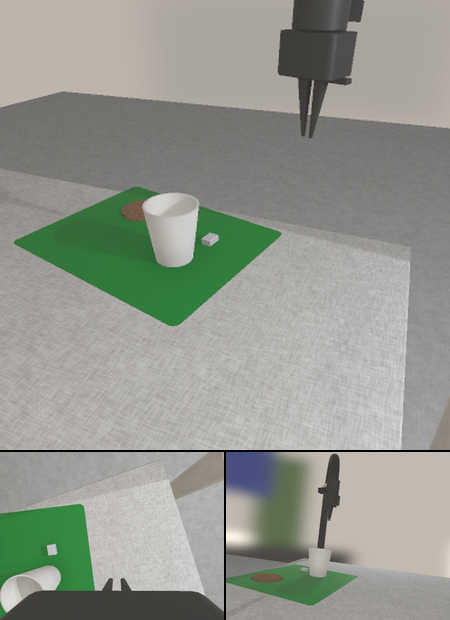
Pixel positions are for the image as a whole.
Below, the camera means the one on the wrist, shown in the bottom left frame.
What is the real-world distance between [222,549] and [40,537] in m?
1.383

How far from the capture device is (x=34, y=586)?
341 mm

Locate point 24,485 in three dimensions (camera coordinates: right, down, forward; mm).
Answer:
(-742, -433, 1204)

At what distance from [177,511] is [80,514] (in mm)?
231

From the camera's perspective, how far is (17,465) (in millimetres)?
1190

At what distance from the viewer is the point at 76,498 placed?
33.5cm

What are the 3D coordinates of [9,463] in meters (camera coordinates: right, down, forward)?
(-0.868, -0.615, 1.192)

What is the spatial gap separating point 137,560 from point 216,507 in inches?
46.11

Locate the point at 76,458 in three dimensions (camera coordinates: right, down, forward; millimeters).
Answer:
(-292, -644, 1157)

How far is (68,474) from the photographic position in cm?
117.4

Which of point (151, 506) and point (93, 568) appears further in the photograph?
point (93, 568)

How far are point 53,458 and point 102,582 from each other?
121.2 cm

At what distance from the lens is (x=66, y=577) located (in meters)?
0.355

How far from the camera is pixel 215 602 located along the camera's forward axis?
1.213 meters

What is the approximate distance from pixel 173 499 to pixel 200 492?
3.399 feet

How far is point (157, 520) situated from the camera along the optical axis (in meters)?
0.330

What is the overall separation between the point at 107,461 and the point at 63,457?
373mm

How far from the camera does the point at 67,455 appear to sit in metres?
1.158

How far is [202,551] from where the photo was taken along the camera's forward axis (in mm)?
1176
